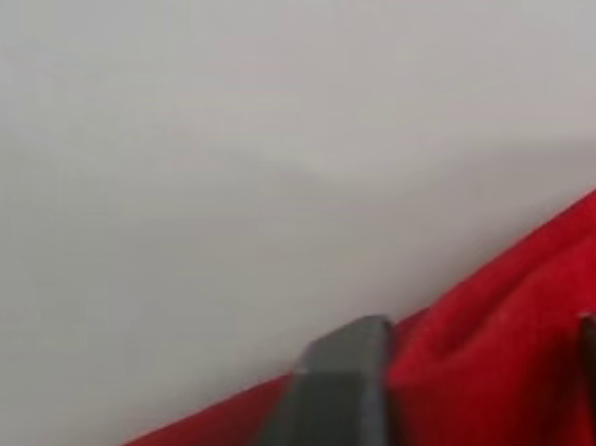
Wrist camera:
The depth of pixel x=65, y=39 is 10.6 centimeters.
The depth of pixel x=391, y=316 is 11.0 centimeters.
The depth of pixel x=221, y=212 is 10.7 centimeters.
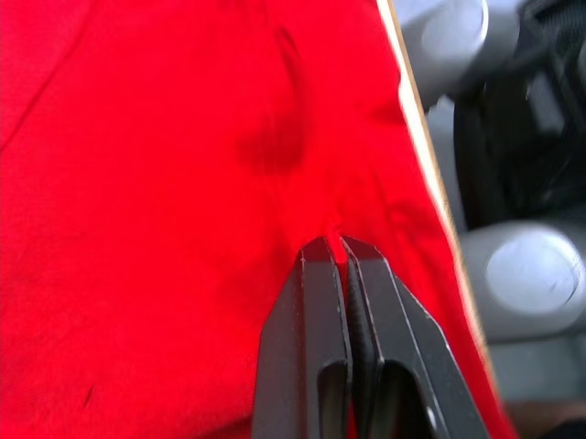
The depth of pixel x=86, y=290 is 9.8 centimeters.
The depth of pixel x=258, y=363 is 6.1 centimeters.
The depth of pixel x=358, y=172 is 10.7 centimeters.
